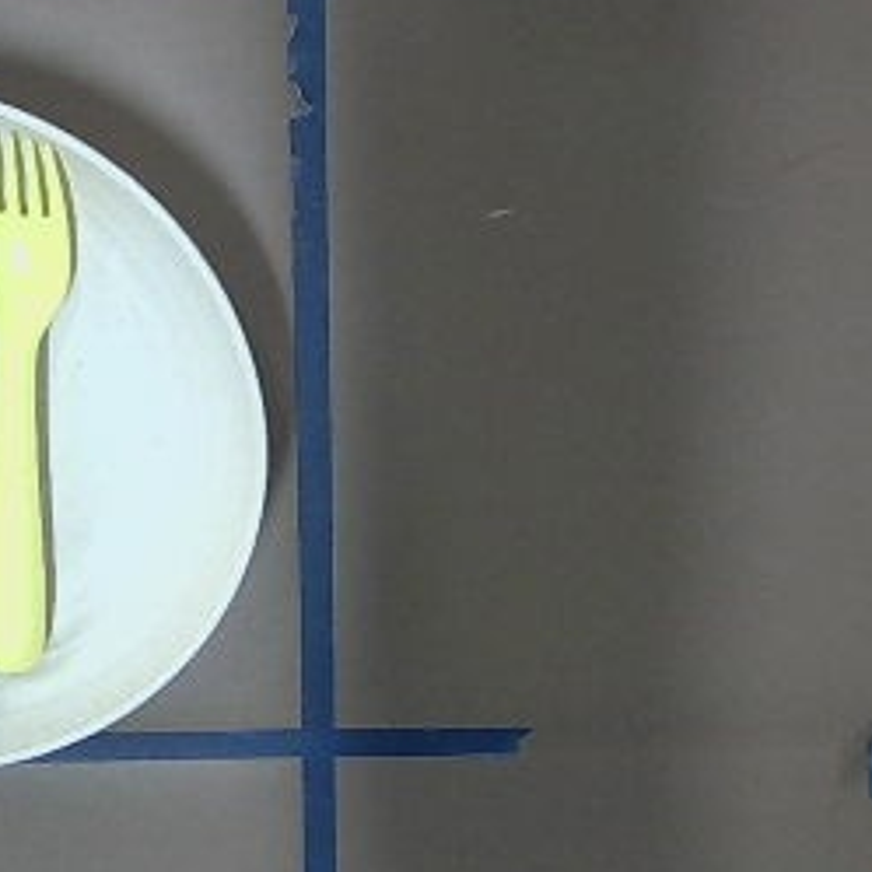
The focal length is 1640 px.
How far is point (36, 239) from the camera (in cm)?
43.1
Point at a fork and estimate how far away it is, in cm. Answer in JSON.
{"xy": [26, 243], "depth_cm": 43.2}
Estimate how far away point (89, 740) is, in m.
0.497
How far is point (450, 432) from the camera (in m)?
0.461
